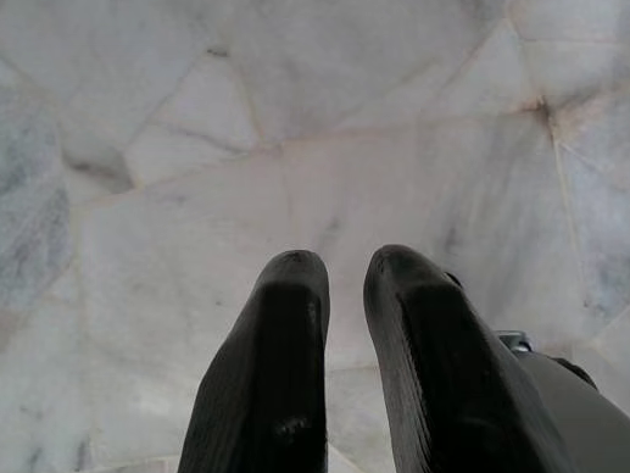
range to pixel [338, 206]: 69.1 cm.
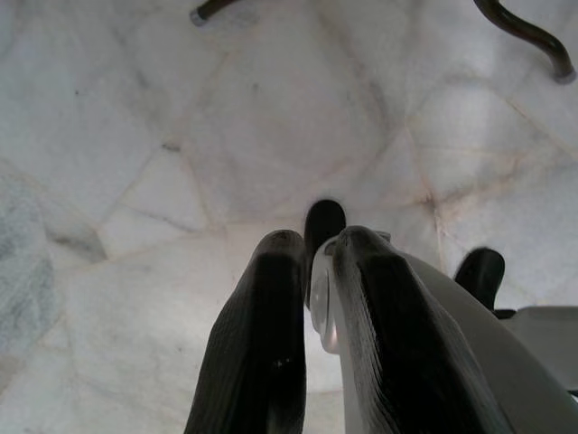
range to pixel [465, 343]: 6.7 cm.
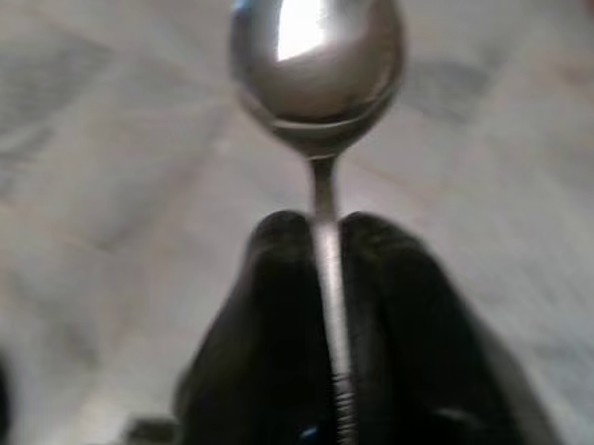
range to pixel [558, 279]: 67.3 cm.
